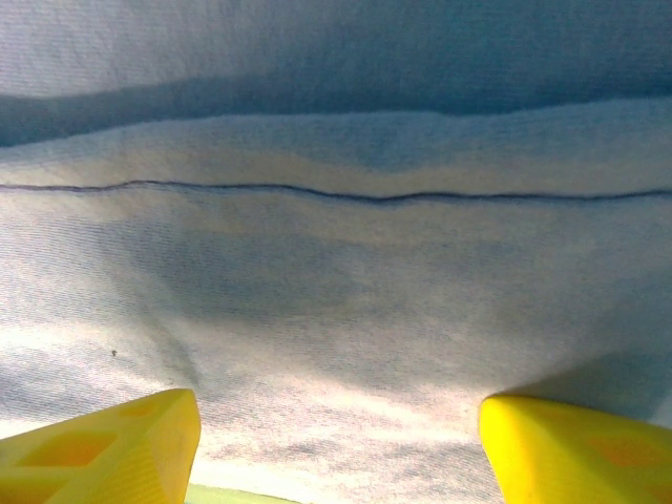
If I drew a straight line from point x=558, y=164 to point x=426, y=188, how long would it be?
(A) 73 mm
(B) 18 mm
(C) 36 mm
(B) 18 mm
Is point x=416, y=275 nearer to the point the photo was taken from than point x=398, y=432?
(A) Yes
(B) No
(A) Yes
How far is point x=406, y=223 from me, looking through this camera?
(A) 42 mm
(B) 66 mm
(B) 66 mm
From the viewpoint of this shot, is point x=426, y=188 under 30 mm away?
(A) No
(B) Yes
(A) No
